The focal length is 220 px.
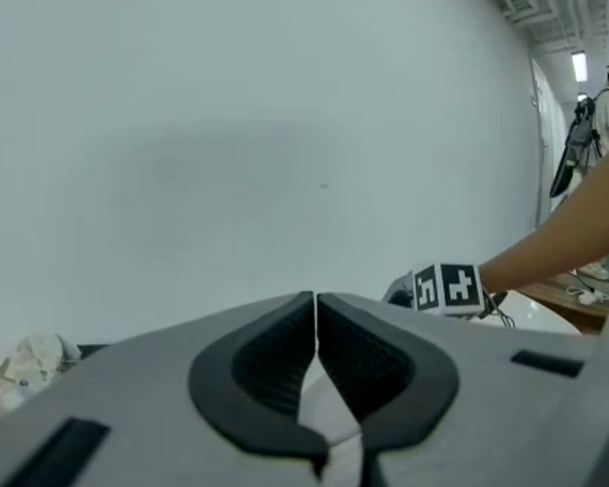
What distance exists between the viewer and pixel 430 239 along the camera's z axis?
82.9 cm

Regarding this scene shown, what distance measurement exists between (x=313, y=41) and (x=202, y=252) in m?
0.617

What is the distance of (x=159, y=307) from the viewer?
0.511 metres

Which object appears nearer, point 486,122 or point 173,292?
point 173,292

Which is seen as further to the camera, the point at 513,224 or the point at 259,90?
the point at 513,224

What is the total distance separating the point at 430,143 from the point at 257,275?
751 mm

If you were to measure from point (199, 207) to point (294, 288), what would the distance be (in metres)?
0.338

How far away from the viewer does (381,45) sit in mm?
482

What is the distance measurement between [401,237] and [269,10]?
2.696 ft

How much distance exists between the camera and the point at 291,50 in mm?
410

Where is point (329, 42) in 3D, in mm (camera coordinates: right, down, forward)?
(63, -539, 432)

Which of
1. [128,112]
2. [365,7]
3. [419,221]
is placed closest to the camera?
[128,112]

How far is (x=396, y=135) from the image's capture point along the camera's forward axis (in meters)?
0.609

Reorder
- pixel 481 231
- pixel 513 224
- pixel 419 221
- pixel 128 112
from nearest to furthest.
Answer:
pixel 128 112, pixel 419 221, pixel 481 231, pixel 513 224

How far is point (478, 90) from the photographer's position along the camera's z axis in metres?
0.721

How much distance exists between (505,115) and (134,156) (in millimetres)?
1756

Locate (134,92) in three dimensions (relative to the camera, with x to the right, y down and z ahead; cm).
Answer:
(-37.7, -29.9, 33.0)

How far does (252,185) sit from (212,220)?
4.87 inches

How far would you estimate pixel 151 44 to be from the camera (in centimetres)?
29.8

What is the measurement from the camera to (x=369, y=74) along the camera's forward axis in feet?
1.660

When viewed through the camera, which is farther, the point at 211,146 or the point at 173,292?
the point at 173,292

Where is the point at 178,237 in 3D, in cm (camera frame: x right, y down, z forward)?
(-29.2, -0.4, 47.7)

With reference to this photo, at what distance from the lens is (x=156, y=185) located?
1.380 ft
